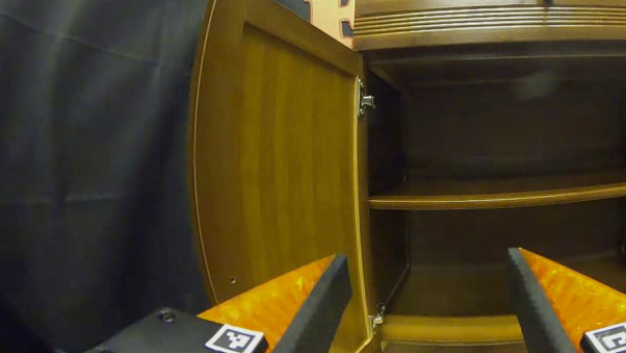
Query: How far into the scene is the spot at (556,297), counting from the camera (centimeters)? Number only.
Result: 9.3
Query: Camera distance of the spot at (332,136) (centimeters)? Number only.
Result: 37.9
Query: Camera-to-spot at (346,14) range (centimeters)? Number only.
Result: 95.9
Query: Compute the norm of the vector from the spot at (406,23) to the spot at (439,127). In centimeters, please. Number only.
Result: 35.8
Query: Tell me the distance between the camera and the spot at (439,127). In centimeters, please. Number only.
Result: 70.0
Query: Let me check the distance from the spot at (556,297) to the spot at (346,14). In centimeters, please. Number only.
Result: 108.1
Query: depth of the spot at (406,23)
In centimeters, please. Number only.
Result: 40.3
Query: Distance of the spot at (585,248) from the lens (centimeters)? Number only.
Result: 62.7
